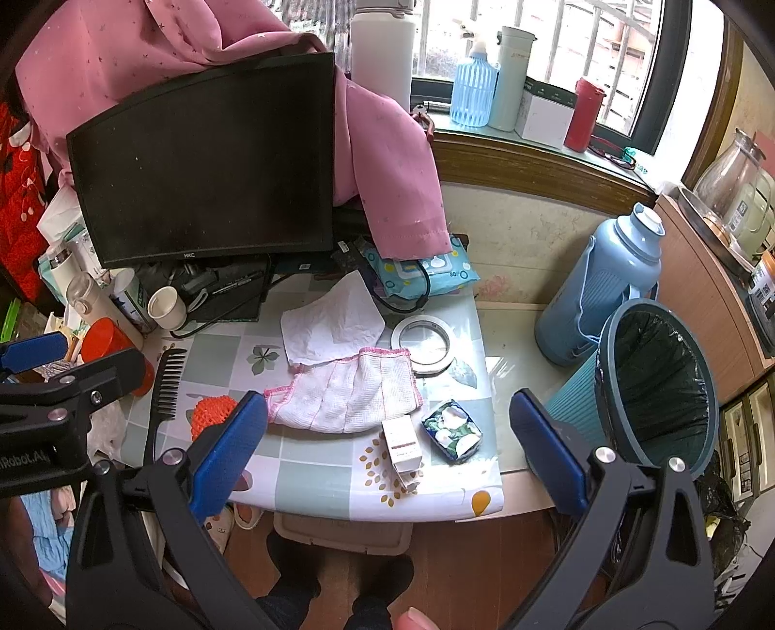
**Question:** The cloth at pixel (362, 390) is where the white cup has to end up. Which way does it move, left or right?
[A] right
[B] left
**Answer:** A

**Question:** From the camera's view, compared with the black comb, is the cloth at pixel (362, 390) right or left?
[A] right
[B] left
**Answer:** A

